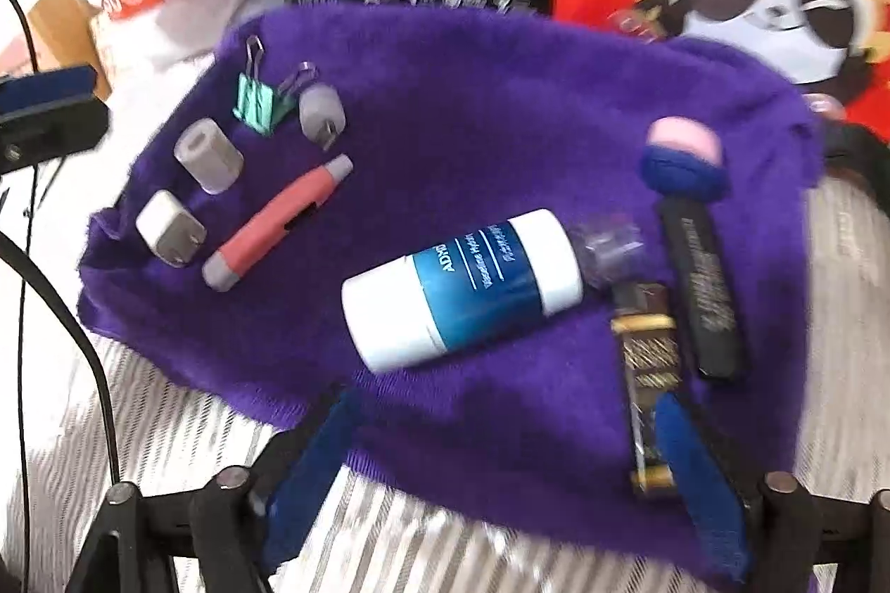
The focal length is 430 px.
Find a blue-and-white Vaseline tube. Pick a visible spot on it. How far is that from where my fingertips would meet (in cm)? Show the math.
Where the fingertips would meet: at (510, 392), depth: about 12.9 cm
Blue-and-white Vaseline tube: at (496, 280), depth: about 13.3 cm
Forward = object depth - fingertip depth = 13.3 - 12.9 = 0.4 cm
Right of the fingertips: about -0.4 cm
Down from the fingertips: about -3.4 cm
Distance = sqrt(forward^2 + right^2 + down^2) = sqrt(0.4^2 + (-0.4)^2 + (-3.4)^2) = 3.4 cm
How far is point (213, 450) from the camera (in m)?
0.145
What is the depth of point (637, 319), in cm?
15.0
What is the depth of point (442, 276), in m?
0.132
